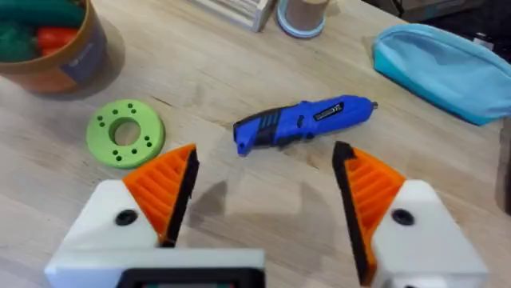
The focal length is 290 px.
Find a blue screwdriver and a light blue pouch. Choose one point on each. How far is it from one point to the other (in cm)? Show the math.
Blue screwdriver: at (303, 124), depth: about 38.0 cm
Light blue pouch: at (447, 65), depth: about 42.3 cm
Gap across the image: about 23.3 cm
Depth gap = 42.3 - 38.0 = 4.3 cm
Total distance = sqrt(gap across the image^2 + depth gap^2) = sqrt(23.3^2 + 4.3^2) = 23.7 cm
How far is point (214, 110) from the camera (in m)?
0.410
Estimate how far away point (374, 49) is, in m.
0.474
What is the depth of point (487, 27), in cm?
176.4
